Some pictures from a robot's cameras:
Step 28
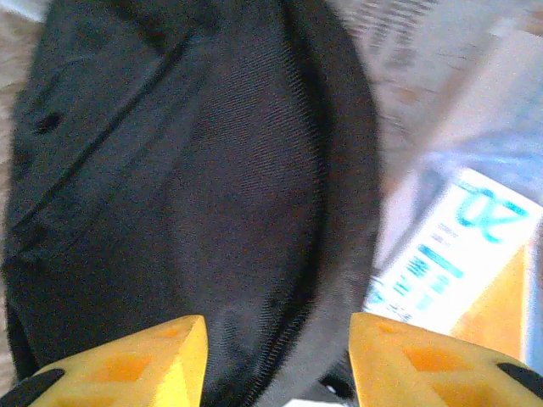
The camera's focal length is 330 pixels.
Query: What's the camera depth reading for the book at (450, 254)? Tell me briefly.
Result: Maybe 206 mm.
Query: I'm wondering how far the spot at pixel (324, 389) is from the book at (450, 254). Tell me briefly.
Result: Around 136 mm.
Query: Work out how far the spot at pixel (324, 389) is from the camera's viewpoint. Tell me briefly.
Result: About 247 mm.
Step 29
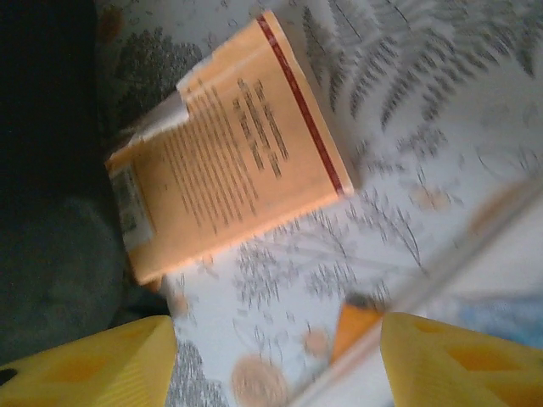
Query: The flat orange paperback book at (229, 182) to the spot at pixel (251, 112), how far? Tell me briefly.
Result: Around 42 mm, point to point.
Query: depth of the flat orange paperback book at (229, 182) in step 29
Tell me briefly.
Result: 197 mm or so.
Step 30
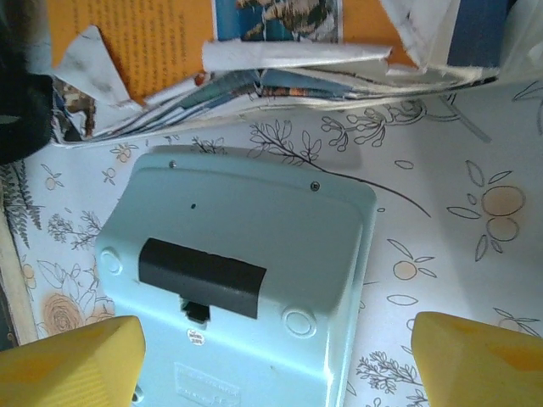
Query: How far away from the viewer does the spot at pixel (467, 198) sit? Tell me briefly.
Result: Close to 120 mm.
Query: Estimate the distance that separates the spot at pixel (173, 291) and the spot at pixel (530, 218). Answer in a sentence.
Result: My estimate is 133 mm.
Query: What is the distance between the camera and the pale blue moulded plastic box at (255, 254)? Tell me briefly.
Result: About 123 mm from the camera.
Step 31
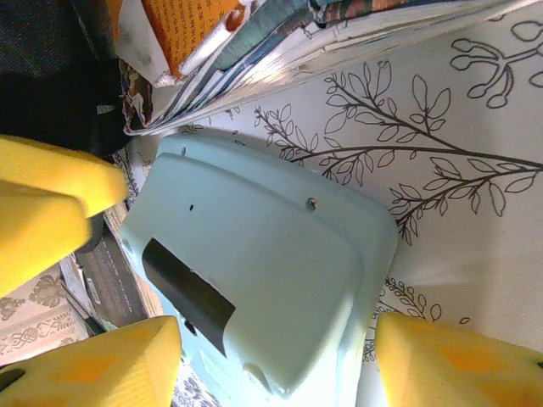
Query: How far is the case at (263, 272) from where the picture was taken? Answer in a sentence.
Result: It's 93 mm away.
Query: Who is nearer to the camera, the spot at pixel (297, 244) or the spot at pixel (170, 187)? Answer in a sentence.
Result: The spot at pixel (297, 244) is in front.
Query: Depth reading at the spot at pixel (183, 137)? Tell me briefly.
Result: Somewhere near 140 mm.
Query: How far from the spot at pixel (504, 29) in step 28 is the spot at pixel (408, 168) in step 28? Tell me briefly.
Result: Roughly 103 mm in a straight line.
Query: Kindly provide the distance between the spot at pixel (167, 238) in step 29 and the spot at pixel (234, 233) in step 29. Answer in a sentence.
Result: I get 51 mm.
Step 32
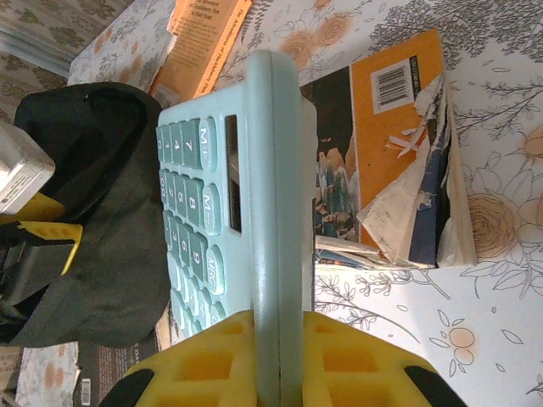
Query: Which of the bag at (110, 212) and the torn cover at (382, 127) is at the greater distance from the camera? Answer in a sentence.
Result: The farther one is the bag.
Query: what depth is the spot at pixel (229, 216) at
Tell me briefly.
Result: 97 mm from the camera.
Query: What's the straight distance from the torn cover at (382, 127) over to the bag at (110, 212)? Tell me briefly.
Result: Looks like 228 mm.
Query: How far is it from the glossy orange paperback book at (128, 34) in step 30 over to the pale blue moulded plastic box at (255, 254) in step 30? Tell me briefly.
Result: Around 122 mm.
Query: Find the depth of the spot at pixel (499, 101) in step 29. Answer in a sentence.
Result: It's roughly 154 mm from the lens.
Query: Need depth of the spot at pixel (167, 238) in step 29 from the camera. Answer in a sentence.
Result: It's roughly 218 mm from the lens.
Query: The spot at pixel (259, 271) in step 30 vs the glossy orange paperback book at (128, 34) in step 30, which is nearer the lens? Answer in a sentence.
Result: The spot at pixel (259, 271) in step 30 is nearer the lens.
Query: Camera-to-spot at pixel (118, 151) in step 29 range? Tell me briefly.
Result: Somewhere near 233 mm.
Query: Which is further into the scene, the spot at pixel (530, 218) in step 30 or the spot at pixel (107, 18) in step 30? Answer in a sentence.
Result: The farther one is the spot at pixel (107, 18) in step 30.
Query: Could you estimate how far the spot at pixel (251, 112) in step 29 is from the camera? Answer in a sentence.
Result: The camera is 190 mm from the spot at pixel (251, 112) in step 29.
